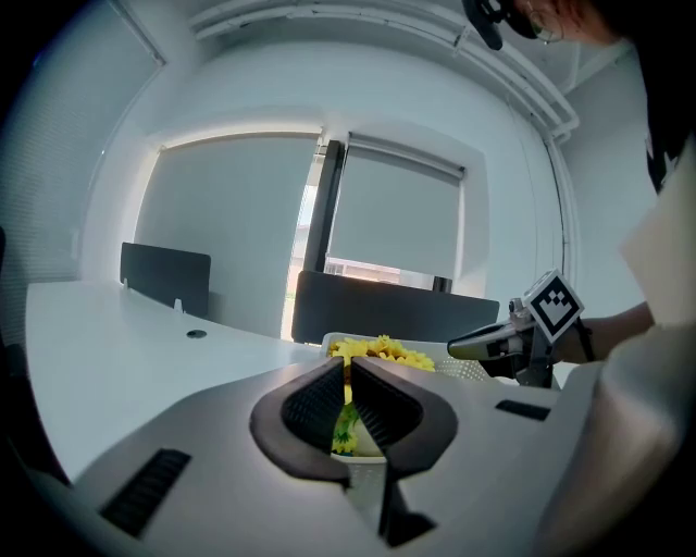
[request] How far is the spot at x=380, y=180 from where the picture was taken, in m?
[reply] about 0.756 metres
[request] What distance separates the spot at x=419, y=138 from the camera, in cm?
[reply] about 64.4 centimetres
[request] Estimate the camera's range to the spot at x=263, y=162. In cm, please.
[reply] about 65.6 centimetres
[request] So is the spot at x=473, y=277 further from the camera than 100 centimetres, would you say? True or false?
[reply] false
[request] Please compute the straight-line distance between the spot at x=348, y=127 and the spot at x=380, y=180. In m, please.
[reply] about 0.323 metres
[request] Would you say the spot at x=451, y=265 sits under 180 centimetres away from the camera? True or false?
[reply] true
